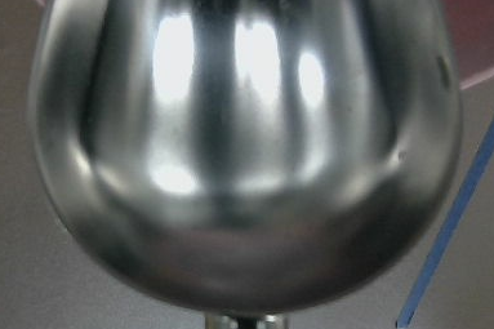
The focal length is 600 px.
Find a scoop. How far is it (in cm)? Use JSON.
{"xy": [247, 93], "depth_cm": 10.3}
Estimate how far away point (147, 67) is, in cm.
10.5
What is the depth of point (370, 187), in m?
0.110
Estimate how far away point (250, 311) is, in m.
0.113
